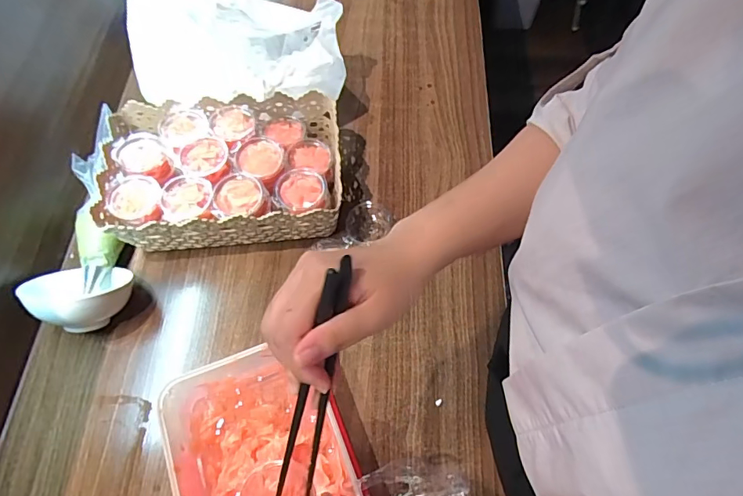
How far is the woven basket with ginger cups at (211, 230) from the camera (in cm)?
61.3
